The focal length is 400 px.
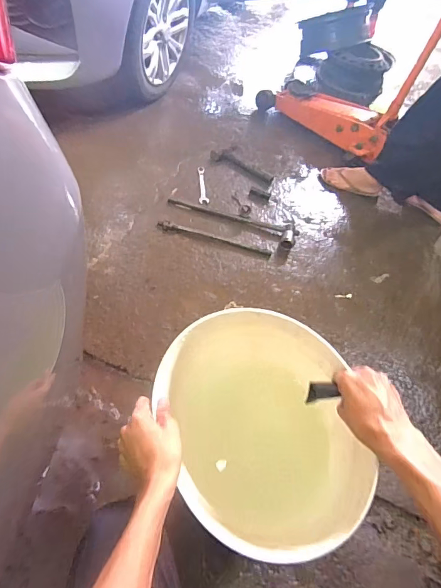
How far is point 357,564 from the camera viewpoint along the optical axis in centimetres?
78.8

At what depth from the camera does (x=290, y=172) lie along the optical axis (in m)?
1.511

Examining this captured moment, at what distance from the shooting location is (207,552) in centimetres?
75.4

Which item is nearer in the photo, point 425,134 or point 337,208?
point 425,134

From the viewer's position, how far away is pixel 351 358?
1.055 meters

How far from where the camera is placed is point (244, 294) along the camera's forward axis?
1.139m

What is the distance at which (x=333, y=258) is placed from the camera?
50.58 inches

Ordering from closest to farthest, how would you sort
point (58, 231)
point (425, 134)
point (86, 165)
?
point (58, 231), point (425, 134), point (86, 165)

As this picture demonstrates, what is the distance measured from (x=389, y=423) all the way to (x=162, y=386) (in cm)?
31.0

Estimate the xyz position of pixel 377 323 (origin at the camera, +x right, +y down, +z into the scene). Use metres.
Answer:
(0.440, 0.076, 1.169)

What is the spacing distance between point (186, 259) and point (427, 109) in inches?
34.49

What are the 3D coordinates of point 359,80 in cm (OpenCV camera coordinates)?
(69.9, -108.7, 197.9)

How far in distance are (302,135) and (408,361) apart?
108.9cm

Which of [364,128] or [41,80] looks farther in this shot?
[364,128]

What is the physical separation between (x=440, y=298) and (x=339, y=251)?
338 millimetres

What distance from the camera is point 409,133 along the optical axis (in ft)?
4.367

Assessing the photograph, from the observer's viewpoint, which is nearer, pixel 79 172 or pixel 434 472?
pixel 434 472

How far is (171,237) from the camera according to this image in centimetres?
120.8

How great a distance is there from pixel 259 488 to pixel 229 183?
39.43 inches

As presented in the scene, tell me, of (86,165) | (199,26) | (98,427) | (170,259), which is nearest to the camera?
(98,427)

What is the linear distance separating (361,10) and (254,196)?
1.234 meters

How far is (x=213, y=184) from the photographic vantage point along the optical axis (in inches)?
54.99

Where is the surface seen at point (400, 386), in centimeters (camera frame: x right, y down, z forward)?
(44.0, 22.3, 104.1)
